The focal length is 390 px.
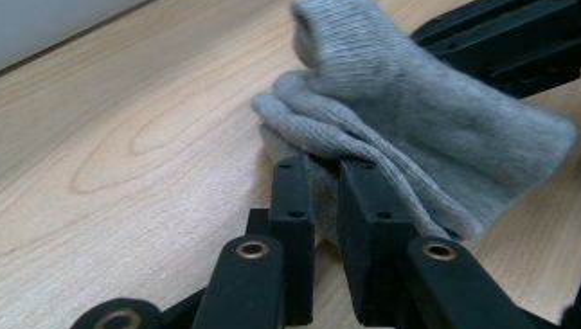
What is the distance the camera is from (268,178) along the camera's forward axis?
132mm

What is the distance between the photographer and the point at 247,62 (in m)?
0.166

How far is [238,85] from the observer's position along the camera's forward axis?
157 millimetres

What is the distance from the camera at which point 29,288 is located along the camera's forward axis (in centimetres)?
10.3

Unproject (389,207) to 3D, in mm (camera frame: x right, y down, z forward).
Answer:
(19, 8, 73)

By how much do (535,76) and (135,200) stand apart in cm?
11.6

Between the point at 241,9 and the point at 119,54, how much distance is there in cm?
6.2

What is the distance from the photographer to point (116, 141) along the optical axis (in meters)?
0.134

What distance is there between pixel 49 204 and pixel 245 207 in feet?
0.195

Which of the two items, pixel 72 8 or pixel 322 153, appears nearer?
pixel 322 153

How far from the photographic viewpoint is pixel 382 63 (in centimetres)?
9.2

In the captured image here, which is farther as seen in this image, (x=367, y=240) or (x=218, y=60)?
(x=218, y=60)

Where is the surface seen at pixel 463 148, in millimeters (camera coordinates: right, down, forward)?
(41, -4, 93)

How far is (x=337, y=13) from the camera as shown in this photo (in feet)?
0.300

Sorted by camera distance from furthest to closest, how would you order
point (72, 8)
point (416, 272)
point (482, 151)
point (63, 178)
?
point (72, 8) > point (63, 178) > point (482, 151) > point (416, 272)

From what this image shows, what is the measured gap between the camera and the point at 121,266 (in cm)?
10.9

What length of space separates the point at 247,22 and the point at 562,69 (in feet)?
0.420
